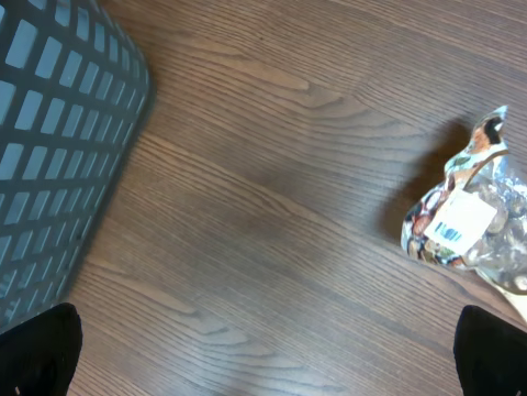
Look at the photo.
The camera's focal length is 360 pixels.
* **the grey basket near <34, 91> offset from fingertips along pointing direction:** 6.9in.
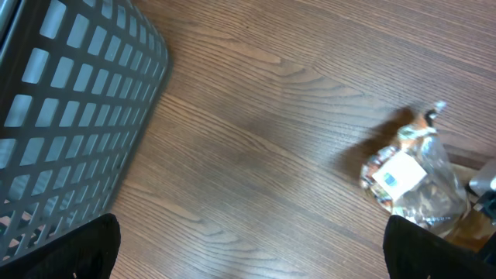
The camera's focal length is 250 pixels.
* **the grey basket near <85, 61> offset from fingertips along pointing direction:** 6.8in.
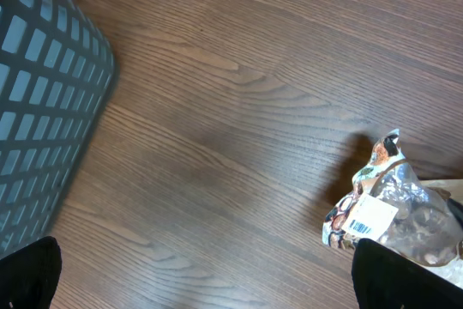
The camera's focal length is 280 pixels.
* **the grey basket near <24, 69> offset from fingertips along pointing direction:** 6.8in.
